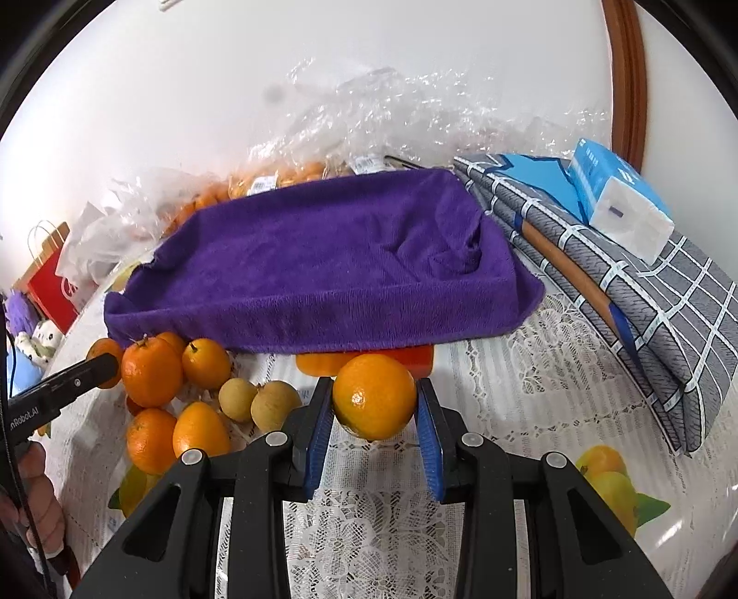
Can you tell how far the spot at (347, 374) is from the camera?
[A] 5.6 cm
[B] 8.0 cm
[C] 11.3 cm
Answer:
C
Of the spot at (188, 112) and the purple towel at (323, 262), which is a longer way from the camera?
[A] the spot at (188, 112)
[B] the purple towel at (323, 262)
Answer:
A
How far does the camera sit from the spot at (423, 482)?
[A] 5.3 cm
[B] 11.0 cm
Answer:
B
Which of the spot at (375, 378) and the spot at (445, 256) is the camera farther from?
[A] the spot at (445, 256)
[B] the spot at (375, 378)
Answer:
A
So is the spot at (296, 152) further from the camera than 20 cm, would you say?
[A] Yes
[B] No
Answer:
A
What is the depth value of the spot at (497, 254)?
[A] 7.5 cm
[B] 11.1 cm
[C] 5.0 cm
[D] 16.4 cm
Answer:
D
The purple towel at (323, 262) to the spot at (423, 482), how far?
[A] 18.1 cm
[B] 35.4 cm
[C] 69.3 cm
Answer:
A
